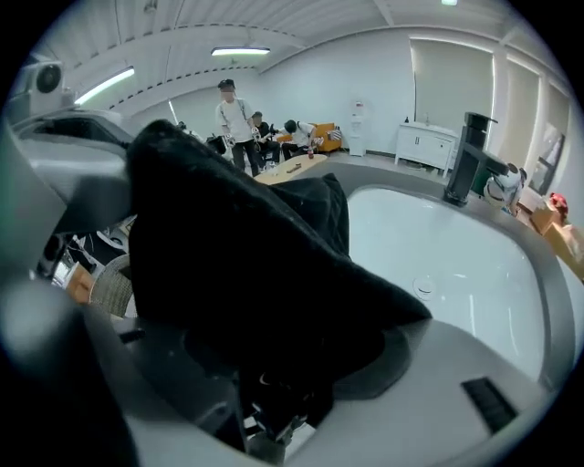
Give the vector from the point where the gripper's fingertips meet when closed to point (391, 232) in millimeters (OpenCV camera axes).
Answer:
(180, -48, 102)

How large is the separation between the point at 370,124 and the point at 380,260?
354.6 centimetres

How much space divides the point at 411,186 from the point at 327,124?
351.5cm

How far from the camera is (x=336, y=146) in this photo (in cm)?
301.2

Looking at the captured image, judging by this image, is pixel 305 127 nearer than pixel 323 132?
Yes

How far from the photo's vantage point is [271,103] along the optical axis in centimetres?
329.9

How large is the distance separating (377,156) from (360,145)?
0.448 metres

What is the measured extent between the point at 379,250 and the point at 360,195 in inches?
5.44

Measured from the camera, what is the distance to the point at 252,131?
175.4 cm

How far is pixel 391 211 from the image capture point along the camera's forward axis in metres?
0.236

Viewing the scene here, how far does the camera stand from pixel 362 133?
2384 mm

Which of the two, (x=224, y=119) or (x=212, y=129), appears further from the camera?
(x=212, y=129)

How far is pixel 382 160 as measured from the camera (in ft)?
7.742

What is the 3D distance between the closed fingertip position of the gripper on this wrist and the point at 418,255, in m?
0.209

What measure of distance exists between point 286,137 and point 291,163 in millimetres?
2747

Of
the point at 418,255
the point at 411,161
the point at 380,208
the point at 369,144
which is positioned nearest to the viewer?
the point at 418,255

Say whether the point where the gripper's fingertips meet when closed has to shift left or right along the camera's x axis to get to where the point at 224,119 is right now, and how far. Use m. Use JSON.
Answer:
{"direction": "left", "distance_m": 0.932}

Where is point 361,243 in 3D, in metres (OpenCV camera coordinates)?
(0.112, 0.023, 0.207)

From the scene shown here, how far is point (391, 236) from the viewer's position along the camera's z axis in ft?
0.665

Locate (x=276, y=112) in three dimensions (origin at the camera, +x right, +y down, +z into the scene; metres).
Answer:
(-0.468, -3.575, 3.427)

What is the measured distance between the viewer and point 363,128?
7.662 ft

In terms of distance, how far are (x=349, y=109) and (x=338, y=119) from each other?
352mm

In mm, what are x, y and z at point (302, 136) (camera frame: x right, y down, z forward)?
(198, -1812, 2361)

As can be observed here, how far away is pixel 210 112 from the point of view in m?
2.781

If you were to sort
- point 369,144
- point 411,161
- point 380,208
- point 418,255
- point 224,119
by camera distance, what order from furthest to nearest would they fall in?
point 369,144, point 411,161, point 224,119, point 380,208, point 418,255

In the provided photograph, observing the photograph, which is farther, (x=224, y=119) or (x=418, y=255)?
(x=224, y=119)
